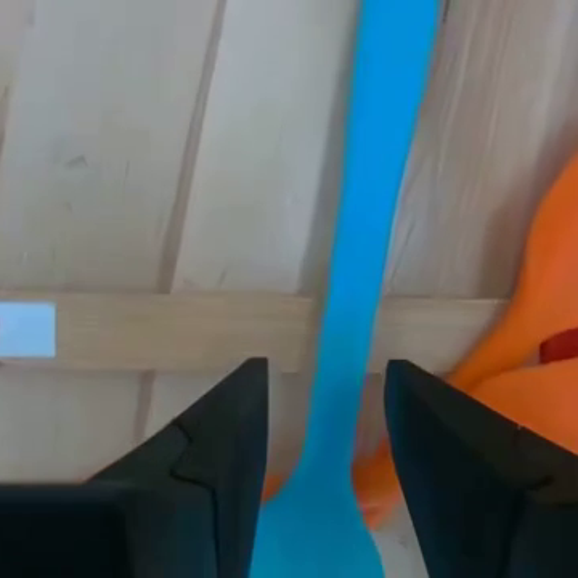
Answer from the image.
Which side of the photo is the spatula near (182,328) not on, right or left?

Right.

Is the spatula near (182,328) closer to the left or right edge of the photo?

Left.

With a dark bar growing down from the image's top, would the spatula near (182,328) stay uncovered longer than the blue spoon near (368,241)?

Yes.

